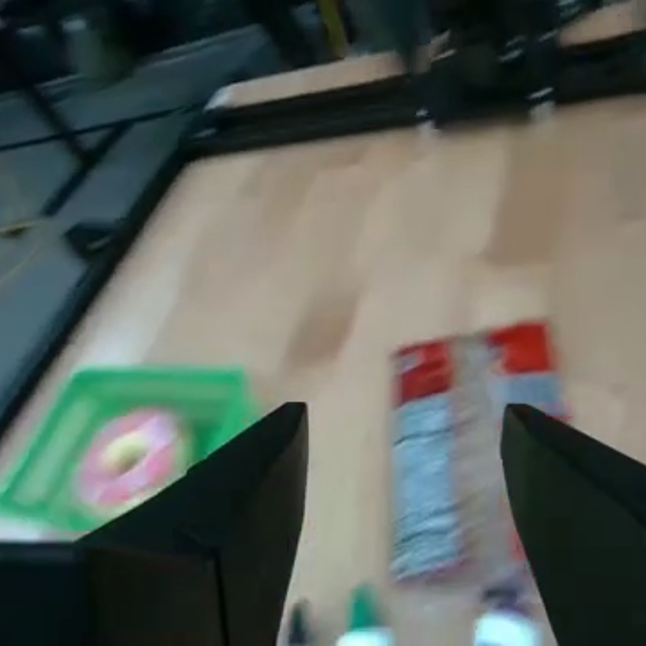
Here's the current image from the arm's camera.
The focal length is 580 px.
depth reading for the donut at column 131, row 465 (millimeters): 387
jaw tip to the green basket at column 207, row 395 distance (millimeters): 304
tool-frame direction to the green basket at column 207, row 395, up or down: down
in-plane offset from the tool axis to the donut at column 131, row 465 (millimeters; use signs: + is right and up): -157, -163
